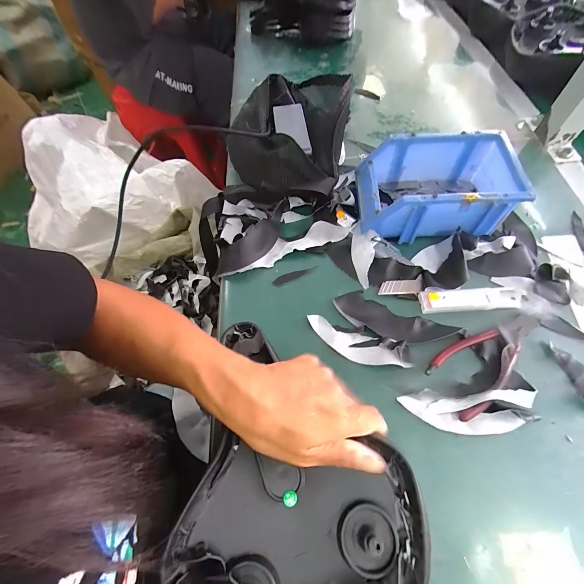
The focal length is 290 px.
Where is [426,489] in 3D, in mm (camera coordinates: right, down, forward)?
(122, 179, 261)

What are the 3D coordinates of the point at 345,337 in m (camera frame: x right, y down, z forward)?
(0.060, 0.052, 0.326)

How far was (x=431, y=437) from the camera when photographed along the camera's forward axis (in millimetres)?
274

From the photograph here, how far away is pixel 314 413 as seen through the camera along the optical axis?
0.656 feet

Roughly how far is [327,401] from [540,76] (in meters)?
0.735

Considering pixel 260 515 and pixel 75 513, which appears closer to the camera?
pixel 75 513

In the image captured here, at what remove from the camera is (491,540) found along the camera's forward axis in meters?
0.240

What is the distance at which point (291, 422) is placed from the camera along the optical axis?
194 mm

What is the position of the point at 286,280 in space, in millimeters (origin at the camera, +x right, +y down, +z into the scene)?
(-8, -15, 367)

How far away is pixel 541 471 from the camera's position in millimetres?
258

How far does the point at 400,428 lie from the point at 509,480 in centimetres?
9.7

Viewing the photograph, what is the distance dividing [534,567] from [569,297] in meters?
0.262

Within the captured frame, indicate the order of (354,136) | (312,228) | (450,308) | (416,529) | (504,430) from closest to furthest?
1. (416,529)
2. (504,430)
3. (450,308)
4. (312,228)
5. (354,136)

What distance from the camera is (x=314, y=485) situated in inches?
8.93

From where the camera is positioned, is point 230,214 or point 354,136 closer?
point 230,214

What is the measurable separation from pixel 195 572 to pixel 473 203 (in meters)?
0.424

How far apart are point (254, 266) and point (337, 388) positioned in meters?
0.204

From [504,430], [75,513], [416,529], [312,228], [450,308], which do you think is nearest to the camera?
[75,513]

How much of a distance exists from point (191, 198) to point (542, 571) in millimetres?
1157

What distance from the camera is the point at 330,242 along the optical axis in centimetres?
38.1

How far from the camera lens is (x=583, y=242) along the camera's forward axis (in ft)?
1.196

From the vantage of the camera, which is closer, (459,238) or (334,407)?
(334,407)

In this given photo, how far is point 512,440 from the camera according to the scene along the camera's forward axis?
10.56 inches
